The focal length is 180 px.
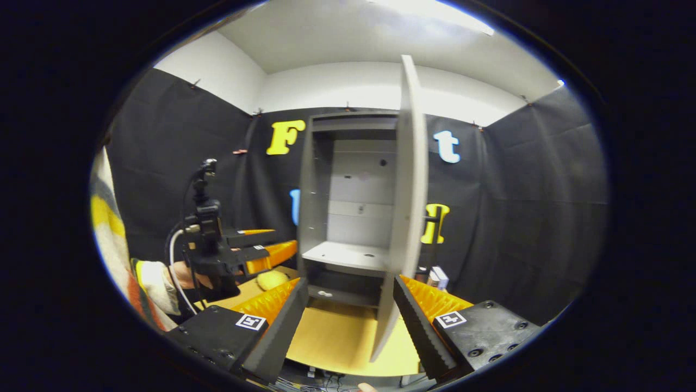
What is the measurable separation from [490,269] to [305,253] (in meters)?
1.086

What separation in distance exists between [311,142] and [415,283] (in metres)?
0.686

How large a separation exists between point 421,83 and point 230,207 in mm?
2078

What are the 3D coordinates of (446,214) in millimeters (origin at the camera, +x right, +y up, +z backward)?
(656, -103, -1040)

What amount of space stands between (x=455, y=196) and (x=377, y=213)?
631 millimetres

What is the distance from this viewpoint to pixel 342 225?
869mm

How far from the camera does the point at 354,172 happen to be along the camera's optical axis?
34.77 inches

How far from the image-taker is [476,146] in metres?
1.013

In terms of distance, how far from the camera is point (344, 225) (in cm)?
86.6

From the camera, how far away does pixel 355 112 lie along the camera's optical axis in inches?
24.34

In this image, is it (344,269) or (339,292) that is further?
(344,269)

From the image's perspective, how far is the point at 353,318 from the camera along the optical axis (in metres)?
0.604

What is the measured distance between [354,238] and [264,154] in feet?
3.140

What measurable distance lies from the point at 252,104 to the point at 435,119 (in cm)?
170.6

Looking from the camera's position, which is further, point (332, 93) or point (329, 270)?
point (332, 93)

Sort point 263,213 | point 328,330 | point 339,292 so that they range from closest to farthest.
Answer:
point 328,330 → point 339,292 → point 263,213

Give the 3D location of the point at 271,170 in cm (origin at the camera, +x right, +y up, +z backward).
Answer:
(-55.5, 24.8, -114.3)

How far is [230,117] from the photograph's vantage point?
101.1 centimetres

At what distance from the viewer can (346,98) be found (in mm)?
1321

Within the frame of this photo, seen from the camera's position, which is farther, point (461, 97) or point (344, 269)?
point (461, 97)

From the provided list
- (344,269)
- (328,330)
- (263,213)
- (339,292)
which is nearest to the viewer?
(328,330)

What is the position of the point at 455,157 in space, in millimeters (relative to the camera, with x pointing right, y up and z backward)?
(754, 345, -1033)

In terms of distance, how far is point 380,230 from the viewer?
0.824 metres
